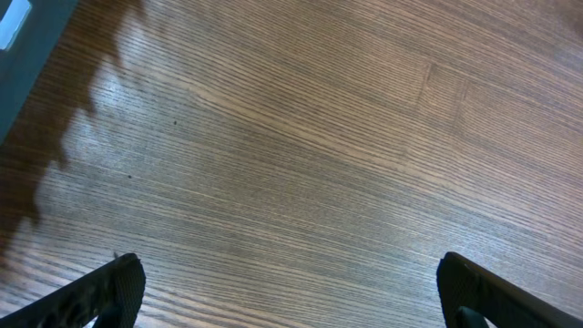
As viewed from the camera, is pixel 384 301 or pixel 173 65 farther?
pixel 384 301

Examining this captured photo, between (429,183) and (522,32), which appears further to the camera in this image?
(522,32)

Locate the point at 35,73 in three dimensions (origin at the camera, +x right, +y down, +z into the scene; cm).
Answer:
(-15.8, -5.6, 18.1)

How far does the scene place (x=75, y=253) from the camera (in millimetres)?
182

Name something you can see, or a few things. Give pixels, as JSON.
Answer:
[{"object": "grey-blue mesh basket", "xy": [27, 46]}]

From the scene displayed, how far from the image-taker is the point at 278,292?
20.6 centimetres

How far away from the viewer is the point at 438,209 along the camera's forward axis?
234 millimetres

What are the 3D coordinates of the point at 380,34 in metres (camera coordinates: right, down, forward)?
(0.069, -0.102, 0.231)

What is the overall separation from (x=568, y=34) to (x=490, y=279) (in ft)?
1.042

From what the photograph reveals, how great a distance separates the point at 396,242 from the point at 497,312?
0.531 feet

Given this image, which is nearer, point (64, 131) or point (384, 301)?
point (64, 131)

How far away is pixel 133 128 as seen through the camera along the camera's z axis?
0.631 feet

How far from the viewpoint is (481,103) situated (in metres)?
0.246

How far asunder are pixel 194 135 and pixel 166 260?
84 millimetres

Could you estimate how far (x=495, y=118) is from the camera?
0.248 metres

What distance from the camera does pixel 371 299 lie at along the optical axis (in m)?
0.219

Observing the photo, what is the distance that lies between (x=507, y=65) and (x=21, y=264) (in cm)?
38.7

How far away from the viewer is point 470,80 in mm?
245
